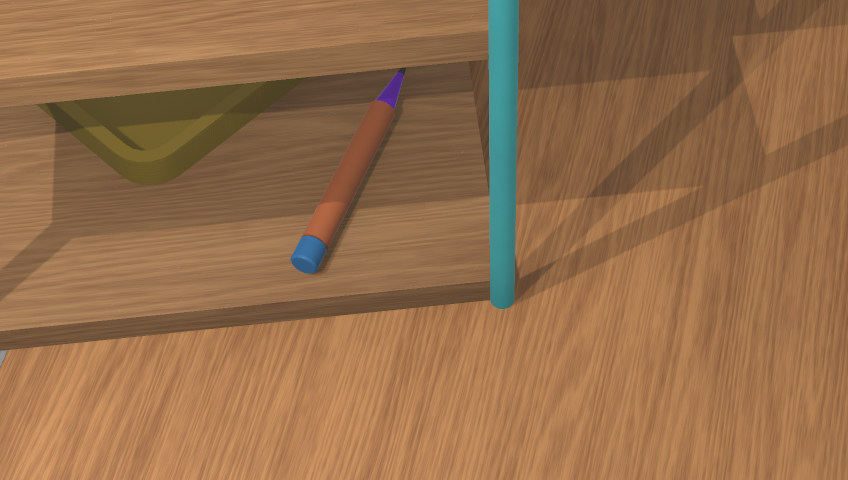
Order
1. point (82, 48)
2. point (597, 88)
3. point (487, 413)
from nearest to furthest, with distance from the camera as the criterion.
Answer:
point (82, 48)
point (487, 413)
point (597, 88)

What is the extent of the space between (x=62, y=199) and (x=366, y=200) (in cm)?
15.1

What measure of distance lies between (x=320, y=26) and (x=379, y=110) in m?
0.18

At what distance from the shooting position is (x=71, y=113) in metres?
0.83

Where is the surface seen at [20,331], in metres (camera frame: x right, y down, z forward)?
(-0.189, 0.043, 0.777)

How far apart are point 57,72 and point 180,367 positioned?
0.19 meters

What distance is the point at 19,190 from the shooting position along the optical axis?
823 mm

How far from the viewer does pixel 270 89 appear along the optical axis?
2.761 ft

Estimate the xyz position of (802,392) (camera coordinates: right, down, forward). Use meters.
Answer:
(0.173, 0.070, 0.760)

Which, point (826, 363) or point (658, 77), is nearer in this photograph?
point (826, 363)

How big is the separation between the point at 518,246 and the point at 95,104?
230 mm

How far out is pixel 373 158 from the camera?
821 mm

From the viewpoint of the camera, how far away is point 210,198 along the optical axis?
816 millimetres

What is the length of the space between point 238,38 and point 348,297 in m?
0.18

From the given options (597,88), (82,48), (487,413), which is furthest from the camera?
(597,88)

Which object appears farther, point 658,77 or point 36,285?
point 658,77

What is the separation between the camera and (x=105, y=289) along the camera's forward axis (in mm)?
787

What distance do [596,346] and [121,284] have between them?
22.7 cm

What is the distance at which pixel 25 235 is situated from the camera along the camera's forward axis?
80.7cm

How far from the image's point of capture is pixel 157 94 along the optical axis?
2.799 ft

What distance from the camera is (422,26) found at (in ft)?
2.12

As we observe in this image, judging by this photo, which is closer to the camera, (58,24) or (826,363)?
(58,24)

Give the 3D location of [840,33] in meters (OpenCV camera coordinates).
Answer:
(0.223, -0.110, 0.887)
